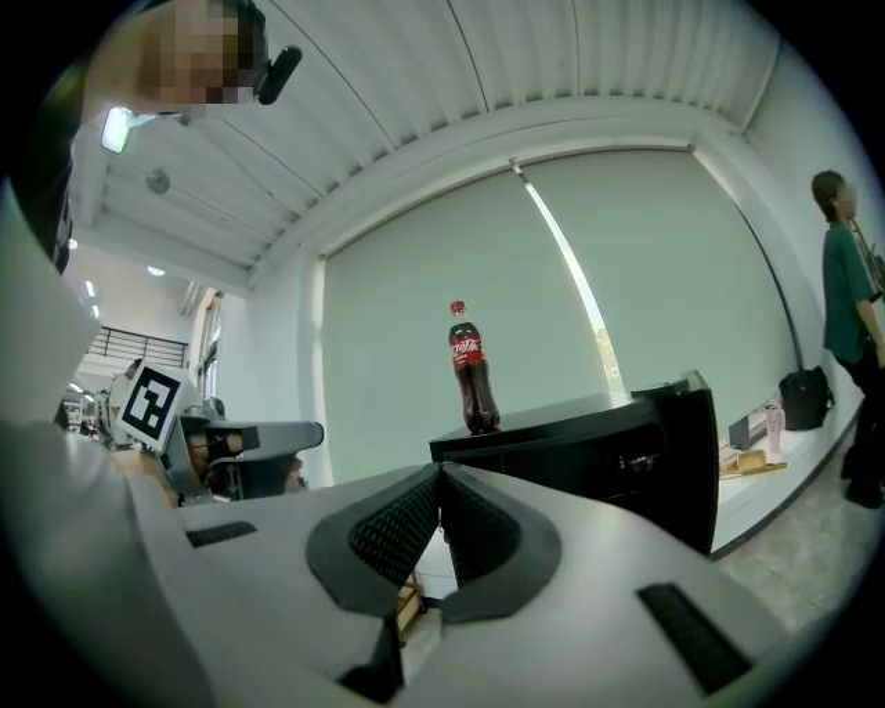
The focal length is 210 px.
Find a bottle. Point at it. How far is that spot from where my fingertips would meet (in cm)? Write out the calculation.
Where the fingertips would meet: at (431, 453), depth ≈ 10.7 cm
Bottle: at (477, 368), depth ≈ 34.8 cm
Forward = object depth − fingertip depth = 34.8 − 10.7 = 24.1 cm
Right of the fingertips ≈ 6.4 cm
Down from the fingertips ≈ -3.1 cm
Straight-line distance = √(forward² + right² + down²) = √(24.1² + 6.4² + (-3.1)²) = 25.1 cm
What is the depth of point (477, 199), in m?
1.228
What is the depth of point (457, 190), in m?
1.301
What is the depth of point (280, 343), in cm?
140.4
